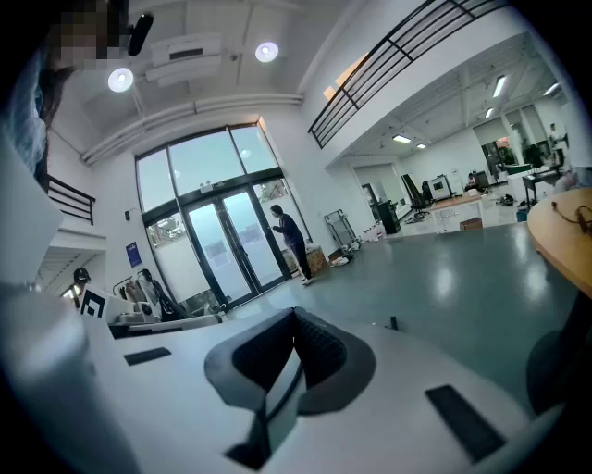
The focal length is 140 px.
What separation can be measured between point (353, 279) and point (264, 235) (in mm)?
2150

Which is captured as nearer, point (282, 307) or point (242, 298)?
point (282, 307)

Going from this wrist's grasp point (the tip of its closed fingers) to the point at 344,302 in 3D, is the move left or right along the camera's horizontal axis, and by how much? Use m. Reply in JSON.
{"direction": "right", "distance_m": 0.632}

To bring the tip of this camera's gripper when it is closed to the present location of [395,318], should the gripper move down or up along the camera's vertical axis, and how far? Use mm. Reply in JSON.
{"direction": "down", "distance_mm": 624}

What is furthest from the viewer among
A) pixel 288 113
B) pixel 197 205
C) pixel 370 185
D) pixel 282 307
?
pixel 370 185

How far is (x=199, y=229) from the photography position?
270.1cm

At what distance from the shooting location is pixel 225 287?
2818 millimetres

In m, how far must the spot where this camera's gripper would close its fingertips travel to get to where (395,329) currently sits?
1.328

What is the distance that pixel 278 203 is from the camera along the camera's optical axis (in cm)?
348.0

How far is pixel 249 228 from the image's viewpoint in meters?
3.136

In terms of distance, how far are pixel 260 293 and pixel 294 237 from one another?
1556mm

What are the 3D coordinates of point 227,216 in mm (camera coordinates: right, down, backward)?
(-1506, -563, -2961)

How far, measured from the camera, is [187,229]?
2.572m

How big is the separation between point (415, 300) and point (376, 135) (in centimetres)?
423.0

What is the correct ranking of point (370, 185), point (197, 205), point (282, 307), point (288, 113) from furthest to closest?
point (370, 185) → point (288, 113) → point (197, 205) → point (282, 307)

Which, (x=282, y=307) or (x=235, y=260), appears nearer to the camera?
(x=282, y=307)

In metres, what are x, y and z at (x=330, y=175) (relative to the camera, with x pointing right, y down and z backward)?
(1.071, -1.931, -3.838)

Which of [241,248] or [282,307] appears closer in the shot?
[282,307]

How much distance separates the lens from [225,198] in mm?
2966

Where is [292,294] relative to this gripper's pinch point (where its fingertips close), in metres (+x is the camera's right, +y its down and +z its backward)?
(-0.019, 0.927, -2.371)

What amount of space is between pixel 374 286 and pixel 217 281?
2926 millimetres

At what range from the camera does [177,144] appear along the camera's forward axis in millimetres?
2539

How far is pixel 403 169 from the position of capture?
5665 mm

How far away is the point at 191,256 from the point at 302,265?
7.775 feet

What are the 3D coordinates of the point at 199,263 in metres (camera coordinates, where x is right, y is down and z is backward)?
(-2.010, 0.469, -2.641)

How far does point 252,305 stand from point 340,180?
4.114 m

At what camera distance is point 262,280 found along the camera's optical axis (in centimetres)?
314.9
